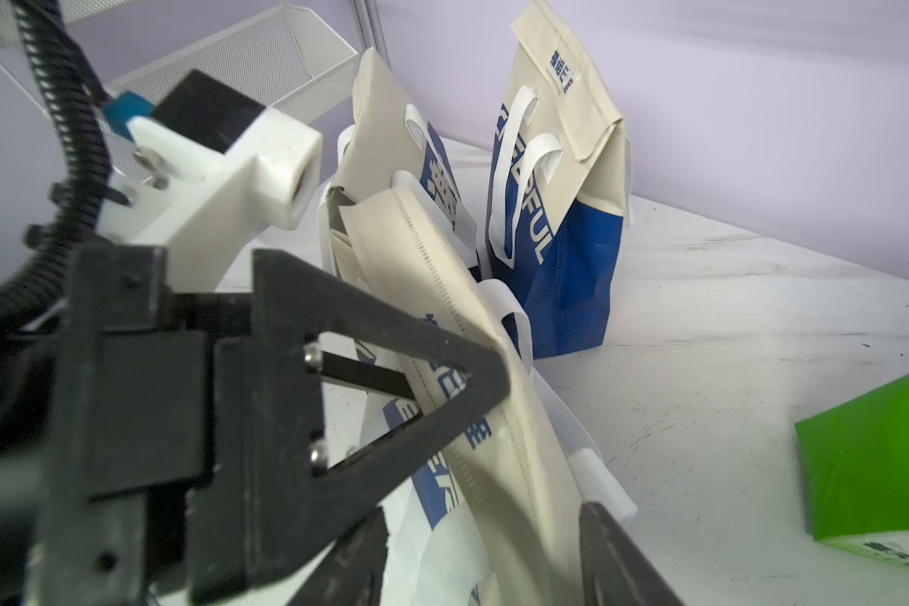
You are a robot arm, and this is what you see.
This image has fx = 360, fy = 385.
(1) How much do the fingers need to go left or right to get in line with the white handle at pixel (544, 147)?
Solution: right: 1.8 inches
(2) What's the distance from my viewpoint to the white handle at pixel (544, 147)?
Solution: ~10.6 inches
